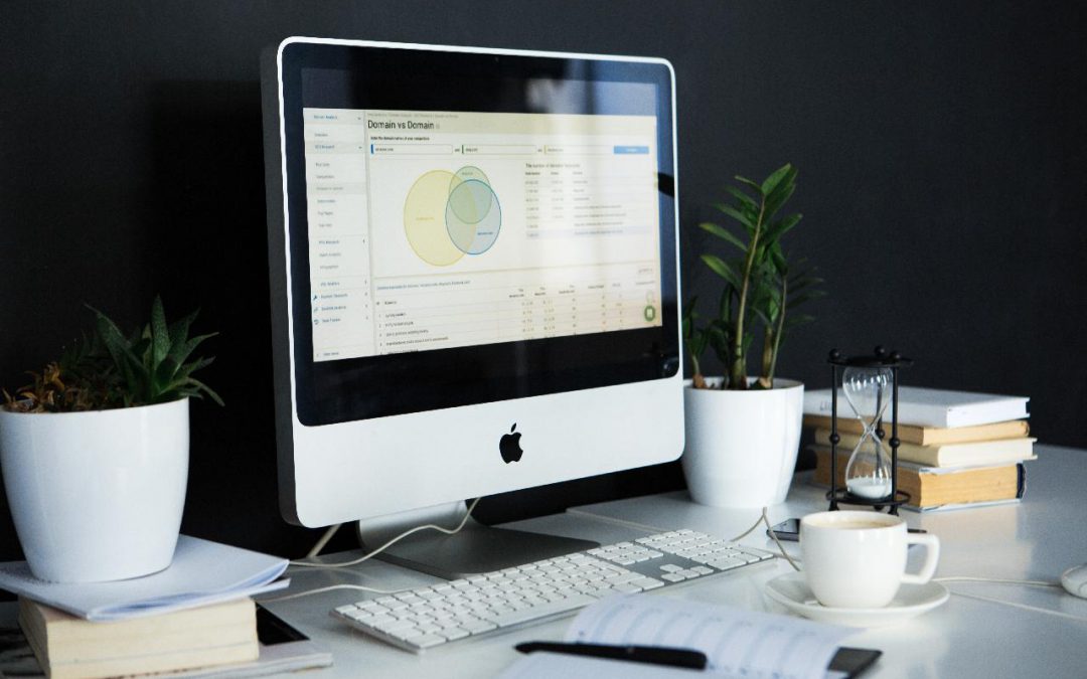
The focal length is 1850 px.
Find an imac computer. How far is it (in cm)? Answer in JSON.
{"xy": [466, 282], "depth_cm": 162.4}
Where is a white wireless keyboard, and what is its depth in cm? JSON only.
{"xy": [544, 588], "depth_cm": 148.9}
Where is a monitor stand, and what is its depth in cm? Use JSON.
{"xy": [460, 545], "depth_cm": 168.8}
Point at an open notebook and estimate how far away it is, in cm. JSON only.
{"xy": [696, 634], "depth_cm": 133.8}
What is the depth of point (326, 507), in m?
1.52
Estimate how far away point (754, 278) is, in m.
1.90
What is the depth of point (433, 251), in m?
1.60
